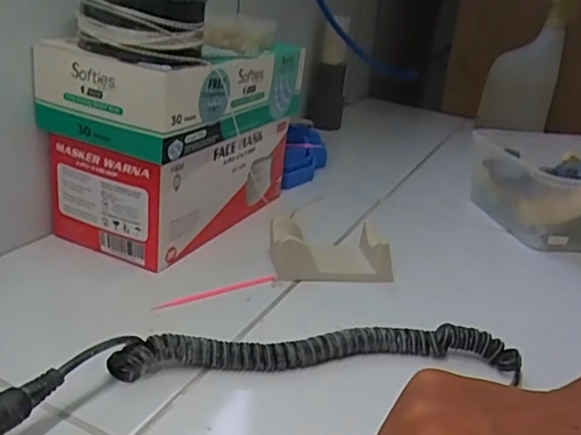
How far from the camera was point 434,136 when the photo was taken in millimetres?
1008

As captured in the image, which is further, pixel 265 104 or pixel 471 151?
pixel 471 151

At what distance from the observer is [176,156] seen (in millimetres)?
385

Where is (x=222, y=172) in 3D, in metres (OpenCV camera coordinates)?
(-0.054, -0.035, 0.459)

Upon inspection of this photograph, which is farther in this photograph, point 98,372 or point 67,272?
point 67,272

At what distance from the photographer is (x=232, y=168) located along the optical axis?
46.6 centimetres

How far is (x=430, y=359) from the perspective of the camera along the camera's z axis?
0.360 m

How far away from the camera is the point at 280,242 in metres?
0.419

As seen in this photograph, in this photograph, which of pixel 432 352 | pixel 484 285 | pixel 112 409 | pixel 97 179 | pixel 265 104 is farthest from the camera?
pixel 484 285

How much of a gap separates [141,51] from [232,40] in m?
0.125

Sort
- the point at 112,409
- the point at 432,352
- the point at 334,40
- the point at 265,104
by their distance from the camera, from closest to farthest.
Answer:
the point at 112,409
the point at 432,352
the point at 265,104
the point at 334,40

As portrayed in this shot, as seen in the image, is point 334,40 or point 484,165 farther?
point 334,40

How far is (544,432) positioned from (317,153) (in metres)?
0.461

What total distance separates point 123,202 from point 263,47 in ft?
0.611

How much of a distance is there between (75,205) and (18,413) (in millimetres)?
206

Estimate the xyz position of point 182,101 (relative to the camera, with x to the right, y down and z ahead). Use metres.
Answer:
(-0.069, -0.074, 0.371)

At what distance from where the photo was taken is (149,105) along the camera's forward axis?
0.365 m

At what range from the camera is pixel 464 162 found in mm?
601

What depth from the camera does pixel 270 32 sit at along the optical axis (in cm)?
49.3

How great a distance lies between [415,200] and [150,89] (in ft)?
1.097

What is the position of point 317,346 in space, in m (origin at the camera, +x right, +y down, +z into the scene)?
(0.016, 0.075, 0.341)

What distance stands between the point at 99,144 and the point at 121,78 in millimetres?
53

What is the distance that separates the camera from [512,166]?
539 mm
